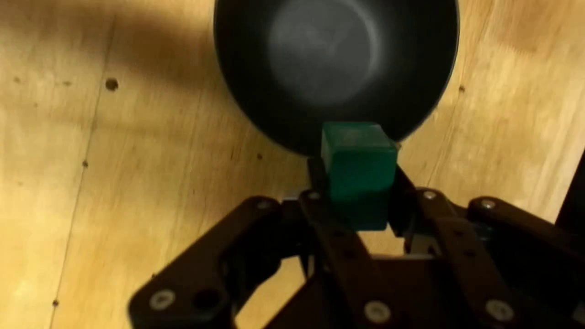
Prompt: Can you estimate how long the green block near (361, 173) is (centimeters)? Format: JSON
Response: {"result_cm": 5.1}

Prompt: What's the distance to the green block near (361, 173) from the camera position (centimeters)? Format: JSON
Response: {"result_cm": 13.8}

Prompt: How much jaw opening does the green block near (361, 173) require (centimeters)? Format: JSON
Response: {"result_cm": 2.8}

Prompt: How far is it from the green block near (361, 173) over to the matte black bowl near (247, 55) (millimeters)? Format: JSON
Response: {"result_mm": 173}

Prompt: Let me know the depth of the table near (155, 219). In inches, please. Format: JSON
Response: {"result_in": 11.5}

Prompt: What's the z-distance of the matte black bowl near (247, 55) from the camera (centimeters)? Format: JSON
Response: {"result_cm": 26.8}

